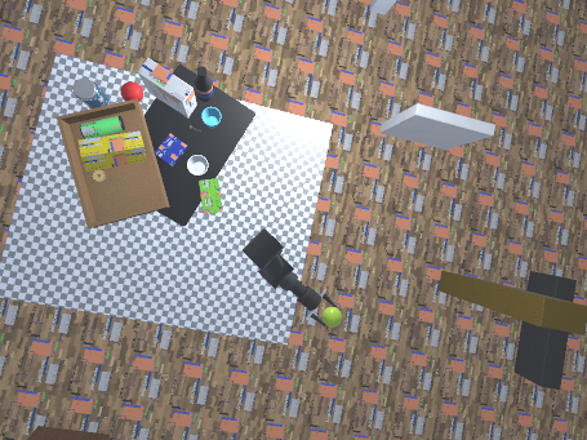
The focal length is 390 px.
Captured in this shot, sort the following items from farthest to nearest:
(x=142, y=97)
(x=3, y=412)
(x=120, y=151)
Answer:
(x=3, y=412), (x=142, y=97), (x=120, y=151)

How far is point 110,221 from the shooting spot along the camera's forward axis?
1.264 metres

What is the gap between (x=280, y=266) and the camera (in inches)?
47.71

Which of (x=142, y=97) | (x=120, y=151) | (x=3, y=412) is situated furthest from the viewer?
(x=3, y=412)

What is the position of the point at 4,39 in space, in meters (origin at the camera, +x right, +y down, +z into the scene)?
(-1.546, -0.965, 1.972)

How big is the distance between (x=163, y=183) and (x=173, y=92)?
342mm

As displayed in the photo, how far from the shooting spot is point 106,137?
1.241 meters

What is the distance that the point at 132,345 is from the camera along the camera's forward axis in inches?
83.82

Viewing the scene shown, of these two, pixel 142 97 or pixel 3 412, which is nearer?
pixel 142 97

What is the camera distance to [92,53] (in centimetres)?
205.5

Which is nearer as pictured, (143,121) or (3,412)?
(143,121)

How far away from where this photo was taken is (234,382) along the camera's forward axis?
2.237 m

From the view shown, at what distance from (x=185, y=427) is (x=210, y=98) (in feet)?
5.923

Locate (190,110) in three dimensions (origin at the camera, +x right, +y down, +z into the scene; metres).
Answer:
(-0.363, -0.386, 1.327)

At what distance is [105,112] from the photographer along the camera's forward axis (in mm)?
1289

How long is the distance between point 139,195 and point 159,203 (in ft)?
0.234

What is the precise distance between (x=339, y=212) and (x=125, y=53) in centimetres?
152.5

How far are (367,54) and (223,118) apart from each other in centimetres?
135.6

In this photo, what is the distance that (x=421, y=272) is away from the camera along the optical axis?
2441 mm

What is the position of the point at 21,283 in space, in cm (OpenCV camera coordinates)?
(-91.3, 21.1, 128.9)

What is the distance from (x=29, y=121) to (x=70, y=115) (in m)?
1.045

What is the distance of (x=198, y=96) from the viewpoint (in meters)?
1.352
